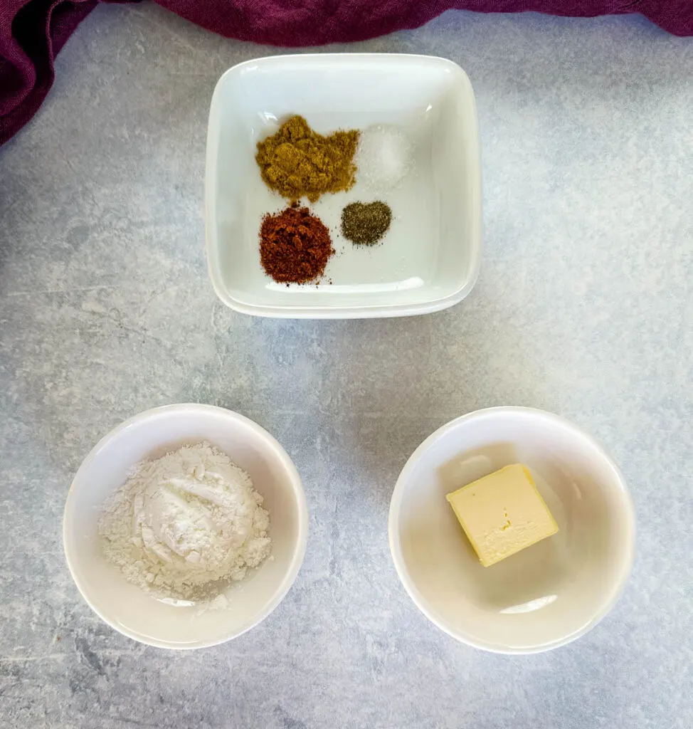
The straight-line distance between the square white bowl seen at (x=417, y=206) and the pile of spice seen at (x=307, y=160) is 5.7cm.
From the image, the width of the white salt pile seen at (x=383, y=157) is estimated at 2.8cm.
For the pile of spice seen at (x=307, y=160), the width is 4.6cm.
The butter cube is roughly 4.1cm across.
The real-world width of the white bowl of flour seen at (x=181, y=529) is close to 10.9cm.
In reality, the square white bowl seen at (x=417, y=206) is 12.4cm wide.
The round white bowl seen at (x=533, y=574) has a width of 10.9cm.
